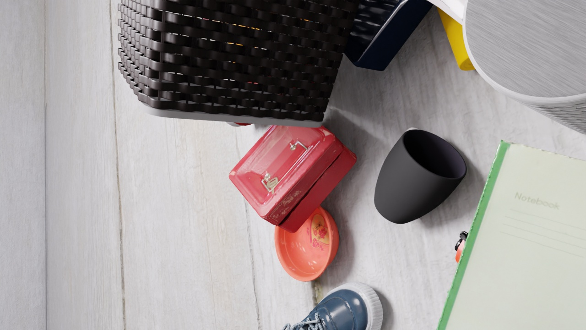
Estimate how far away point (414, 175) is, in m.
0.478
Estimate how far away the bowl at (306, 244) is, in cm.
65.9
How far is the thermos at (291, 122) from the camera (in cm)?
73.3
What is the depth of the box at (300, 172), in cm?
62.9
